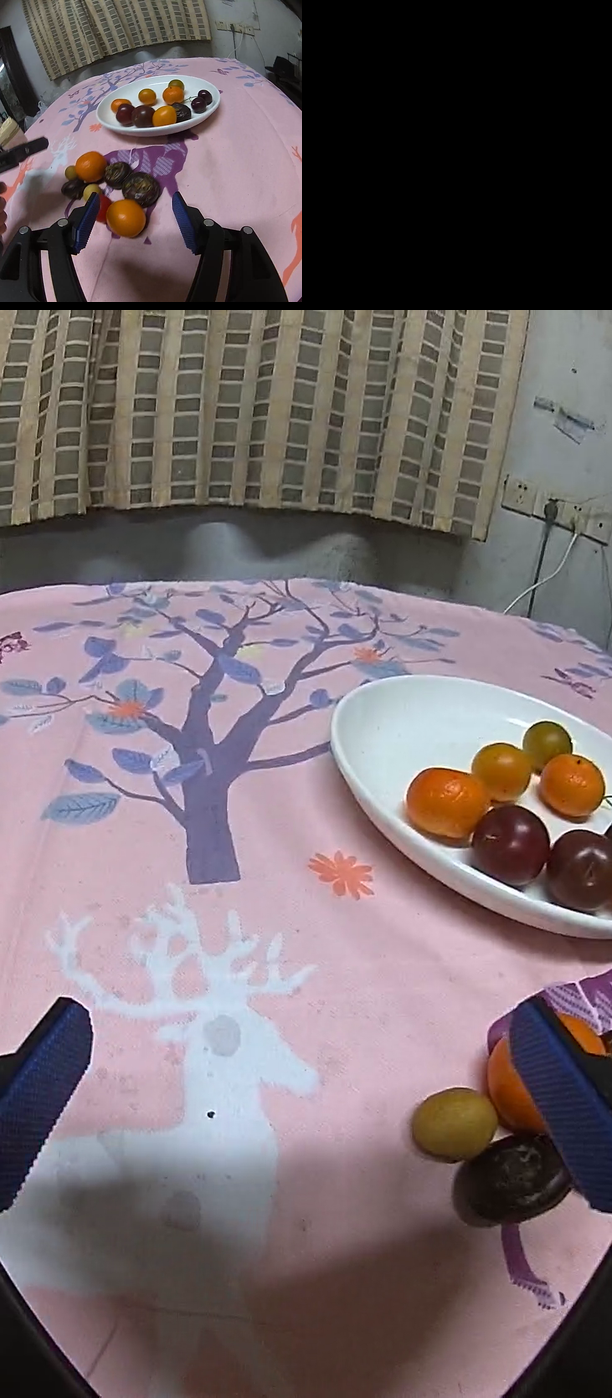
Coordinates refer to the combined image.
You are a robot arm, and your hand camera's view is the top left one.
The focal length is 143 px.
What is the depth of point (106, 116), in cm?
28.1
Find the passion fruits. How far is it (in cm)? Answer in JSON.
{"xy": [141, 188], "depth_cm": 14.8}
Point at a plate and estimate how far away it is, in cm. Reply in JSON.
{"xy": [212, 109], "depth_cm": 18.3}
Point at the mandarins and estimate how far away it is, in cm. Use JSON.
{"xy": [173, 95], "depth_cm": 24.8}
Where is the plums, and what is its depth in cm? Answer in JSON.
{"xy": [136, 115], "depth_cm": 21.5}
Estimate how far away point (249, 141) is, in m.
0.16
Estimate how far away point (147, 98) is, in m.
0.28
